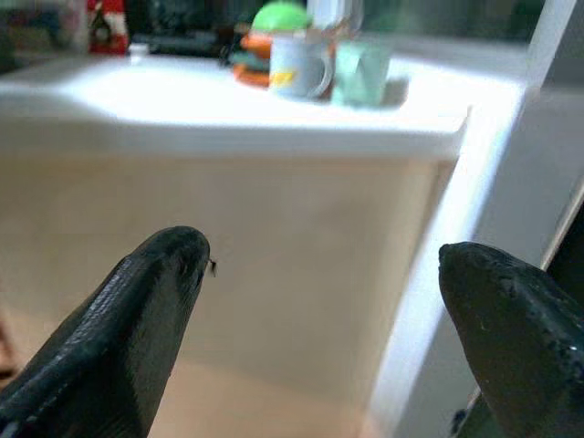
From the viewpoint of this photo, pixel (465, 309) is 8.7cm away.
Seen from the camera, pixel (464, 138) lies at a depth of 41.5cm.
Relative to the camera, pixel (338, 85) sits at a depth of 47.7cm.
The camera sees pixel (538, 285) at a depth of 7.0cm.
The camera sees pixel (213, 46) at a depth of 88.7cm.
